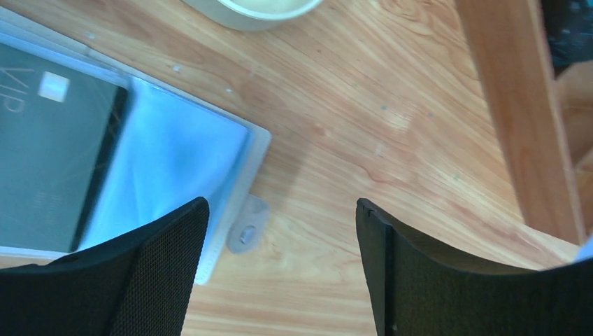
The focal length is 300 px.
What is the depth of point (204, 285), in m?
0.192
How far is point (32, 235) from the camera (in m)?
0.138
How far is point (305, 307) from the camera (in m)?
0.228
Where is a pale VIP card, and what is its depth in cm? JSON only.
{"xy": [54, 84], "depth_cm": 12.8}
